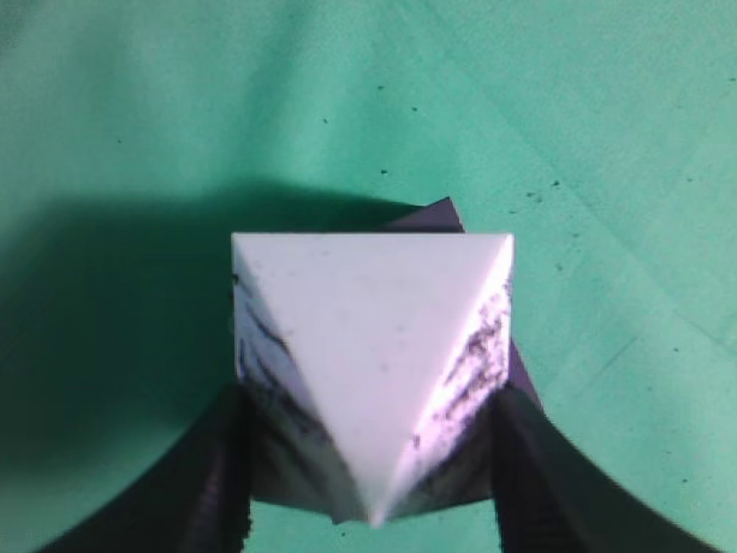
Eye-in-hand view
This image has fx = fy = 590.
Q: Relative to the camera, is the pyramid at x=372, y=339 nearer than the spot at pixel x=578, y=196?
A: yes
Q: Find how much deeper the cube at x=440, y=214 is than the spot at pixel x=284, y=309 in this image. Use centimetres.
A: 3.7
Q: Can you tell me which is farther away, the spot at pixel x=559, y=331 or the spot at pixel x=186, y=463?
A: spot at pixel x=559, y=331
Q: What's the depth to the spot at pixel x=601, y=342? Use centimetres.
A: 20.6
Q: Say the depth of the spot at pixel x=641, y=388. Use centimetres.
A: 20.9
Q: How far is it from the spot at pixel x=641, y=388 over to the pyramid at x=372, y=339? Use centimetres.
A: 14.6
